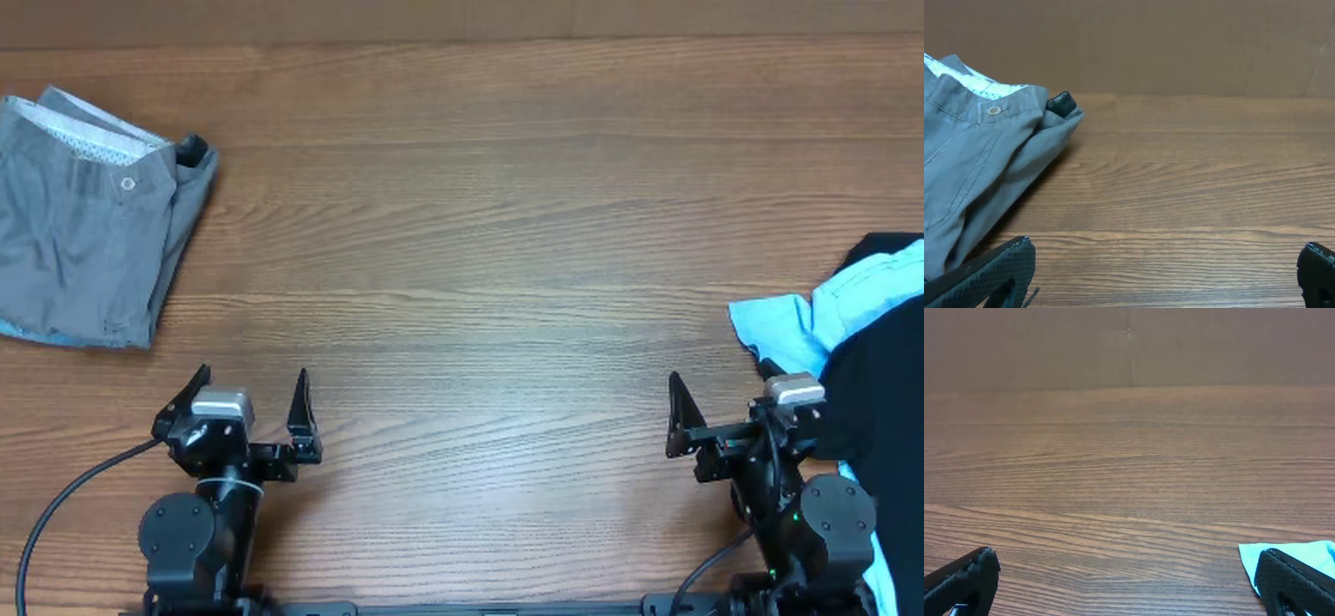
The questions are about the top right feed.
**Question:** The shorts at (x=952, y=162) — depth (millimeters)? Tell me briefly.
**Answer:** Depth: 236 mm.

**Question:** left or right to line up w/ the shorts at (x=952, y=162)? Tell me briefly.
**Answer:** Left, no doubt.

